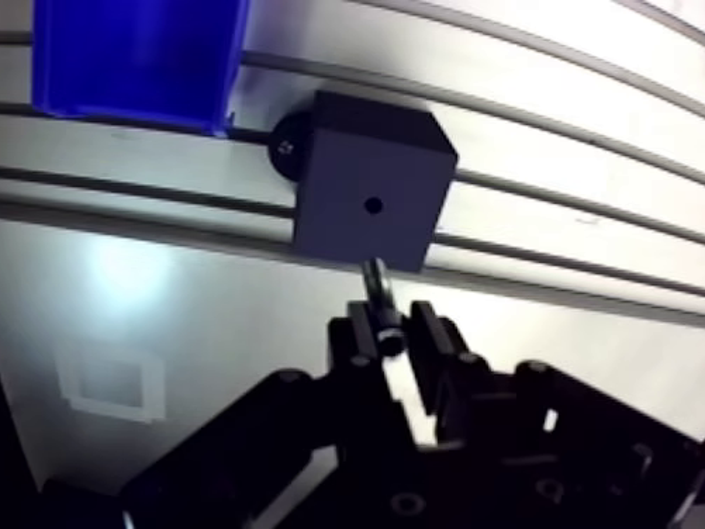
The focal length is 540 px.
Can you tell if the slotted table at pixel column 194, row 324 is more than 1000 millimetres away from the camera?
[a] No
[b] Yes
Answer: [a]
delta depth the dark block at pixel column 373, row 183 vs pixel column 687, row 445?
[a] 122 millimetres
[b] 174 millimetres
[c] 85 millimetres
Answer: [b]
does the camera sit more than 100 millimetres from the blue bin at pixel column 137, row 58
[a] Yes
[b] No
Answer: [a]
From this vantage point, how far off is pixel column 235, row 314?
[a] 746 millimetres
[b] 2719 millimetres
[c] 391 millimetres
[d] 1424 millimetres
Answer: [c]
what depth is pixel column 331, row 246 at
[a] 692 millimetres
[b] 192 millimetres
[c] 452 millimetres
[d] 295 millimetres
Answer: [d]
